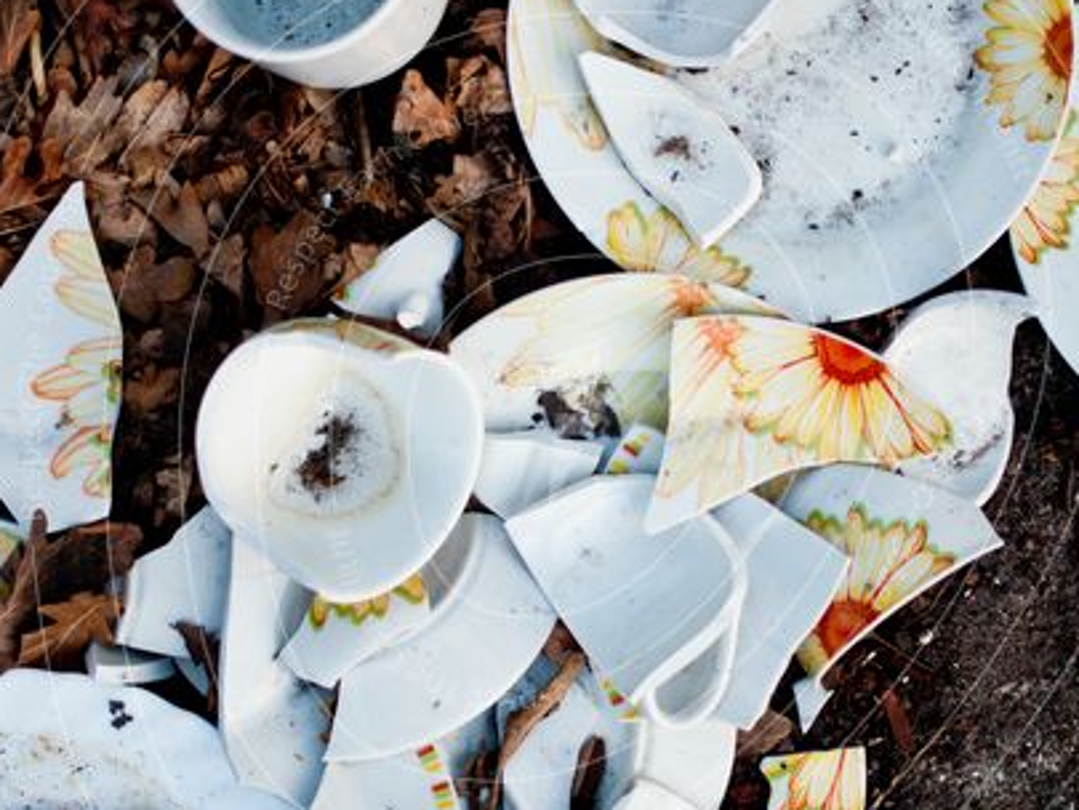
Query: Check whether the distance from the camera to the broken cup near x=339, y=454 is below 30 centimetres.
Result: no
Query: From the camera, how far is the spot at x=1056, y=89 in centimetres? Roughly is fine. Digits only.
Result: 65
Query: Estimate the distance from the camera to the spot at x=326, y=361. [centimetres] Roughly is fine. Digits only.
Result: 64
